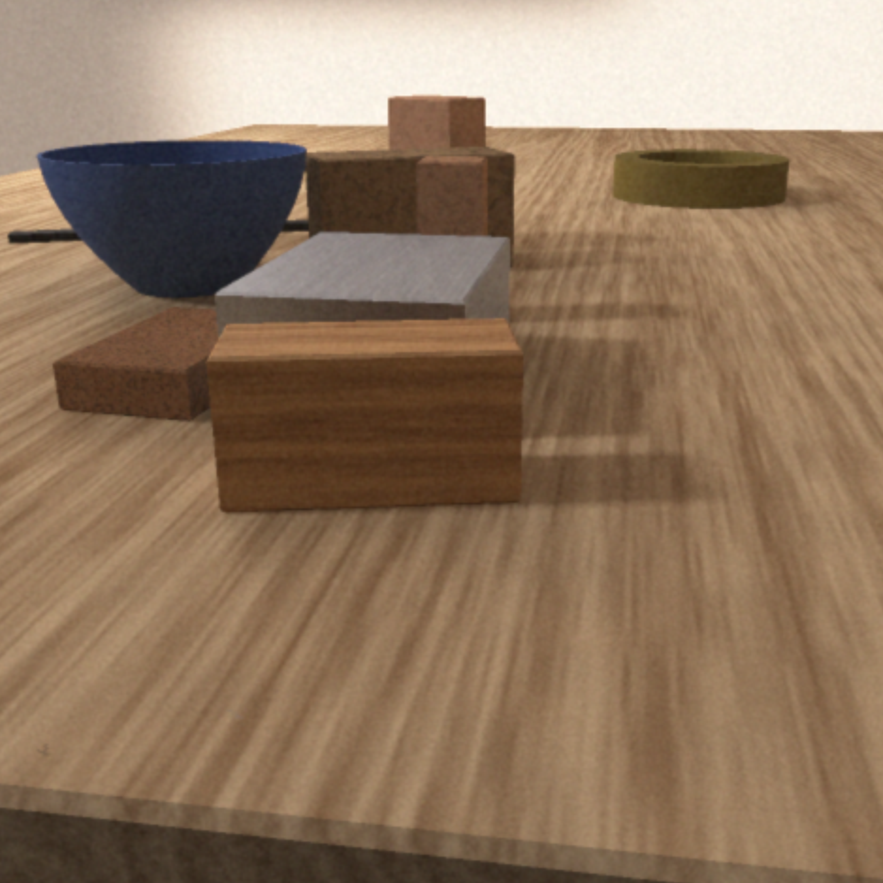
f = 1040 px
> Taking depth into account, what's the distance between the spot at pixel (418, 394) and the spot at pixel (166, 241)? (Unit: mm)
196 mm.
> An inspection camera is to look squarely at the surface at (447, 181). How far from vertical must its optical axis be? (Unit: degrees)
90 degrees.
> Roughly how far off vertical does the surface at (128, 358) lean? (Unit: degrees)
88 degrees.
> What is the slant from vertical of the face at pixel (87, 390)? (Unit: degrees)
0 degrees.
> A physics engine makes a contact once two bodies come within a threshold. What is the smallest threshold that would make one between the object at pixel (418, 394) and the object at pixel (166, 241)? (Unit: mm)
147 mm.
